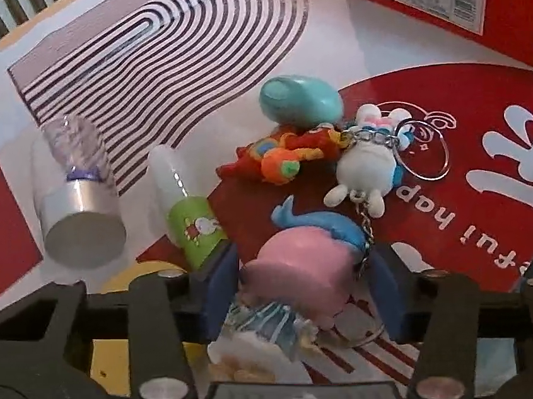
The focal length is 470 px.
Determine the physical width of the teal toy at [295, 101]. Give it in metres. 0.024
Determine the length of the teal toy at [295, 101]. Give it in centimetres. 3.9
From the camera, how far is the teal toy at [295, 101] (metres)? 0.210
